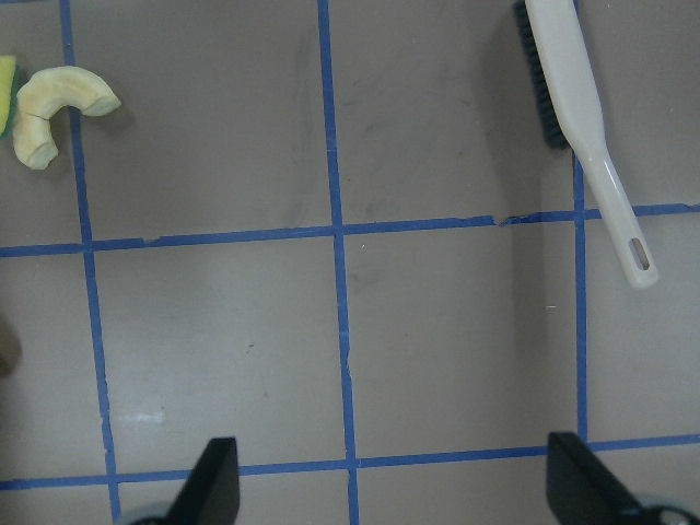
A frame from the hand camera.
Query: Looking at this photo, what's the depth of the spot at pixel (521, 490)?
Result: 52.5 cm
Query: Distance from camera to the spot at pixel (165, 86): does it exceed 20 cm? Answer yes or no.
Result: yes
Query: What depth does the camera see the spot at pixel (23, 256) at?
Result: 49.2 cm
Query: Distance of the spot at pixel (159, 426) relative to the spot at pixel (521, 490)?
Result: 37.9 cm
